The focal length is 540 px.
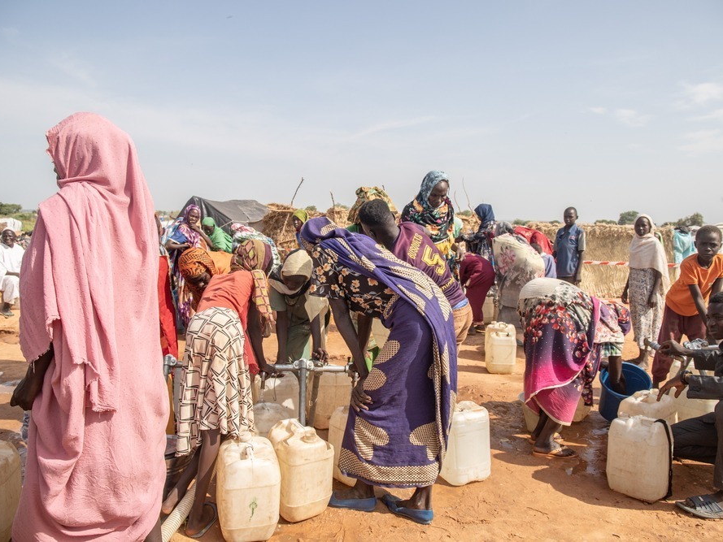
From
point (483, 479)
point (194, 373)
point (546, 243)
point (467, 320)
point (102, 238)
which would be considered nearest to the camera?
point (102, 238)

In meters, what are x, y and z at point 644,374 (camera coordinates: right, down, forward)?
(2.60, 0.95, 4.87)

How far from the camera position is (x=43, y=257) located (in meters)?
2.06

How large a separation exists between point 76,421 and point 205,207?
13205mm

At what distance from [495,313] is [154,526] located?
27.8 feet

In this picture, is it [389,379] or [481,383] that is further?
[481,383]

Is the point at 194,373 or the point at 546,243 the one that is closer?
the point at 194,373

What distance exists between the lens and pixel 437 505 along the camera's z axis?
3.53 metres

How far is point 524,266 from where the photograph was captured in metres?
7.81

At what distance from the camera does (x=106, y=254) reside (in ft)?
7.15

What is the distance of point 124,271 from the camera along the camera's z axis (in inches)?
89.4

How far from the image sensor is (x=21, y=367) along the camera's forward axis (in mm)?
6683

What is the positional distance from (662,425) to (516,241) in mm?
4600

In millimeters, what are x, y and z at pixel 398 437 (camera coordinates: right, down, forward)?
(224, 993, 3190)

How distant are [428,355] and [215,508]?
5.16 ft

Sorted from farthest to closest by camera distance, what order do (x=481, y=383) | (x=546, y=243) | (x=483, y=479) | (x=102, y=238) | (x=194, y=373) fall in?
(x=546, y=243), (x=481, y=383), (x=483, y=479), (x=194, y=373), (x=102, y=238)

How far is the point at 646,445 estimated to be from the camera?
3.56 m

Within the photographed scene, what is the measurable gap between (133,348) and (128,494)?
621 millimetres

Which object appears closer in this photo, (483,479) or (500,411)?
(483,479)

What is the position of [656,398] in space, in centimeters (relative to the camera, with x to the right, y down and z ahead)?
(222, 96, 400)

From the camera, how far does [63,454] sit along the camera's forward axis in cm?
217

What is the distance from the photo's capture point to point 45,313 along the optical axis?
204 centimetres

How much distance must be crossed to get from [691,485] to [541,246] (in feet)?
18.4
